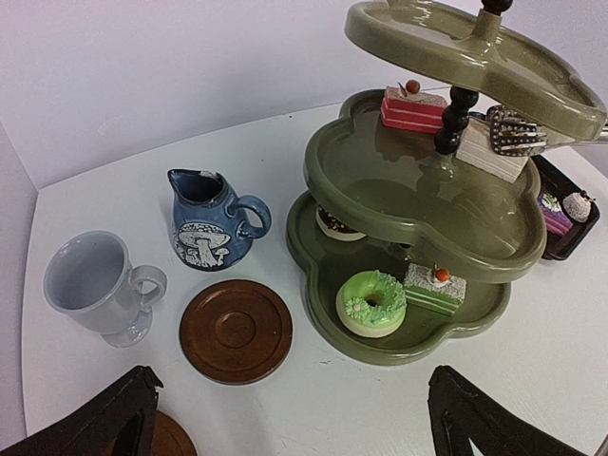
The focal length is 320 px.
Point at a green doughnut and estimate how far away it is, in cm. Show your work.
Position in the image: (370, 301)
Opposite edges: (336, 304), (406, 304)
Size in the image = 406 - 336 = 70 px
Actual size ≈ 6.6 cm
Depth = focal length × actual size / size in the image = 320 × 6.6 / 70 = 30.2 cm
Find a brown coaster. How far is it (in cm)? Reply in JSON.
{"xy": [237, 330], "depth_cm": 29.6}
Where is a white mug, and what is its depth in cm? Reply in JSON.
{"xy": [93, 285], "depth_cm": 27.2}
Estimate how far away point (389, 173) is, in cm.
25.3
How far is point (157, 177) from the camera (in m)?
0.460
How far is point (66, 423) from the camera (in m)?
0.054
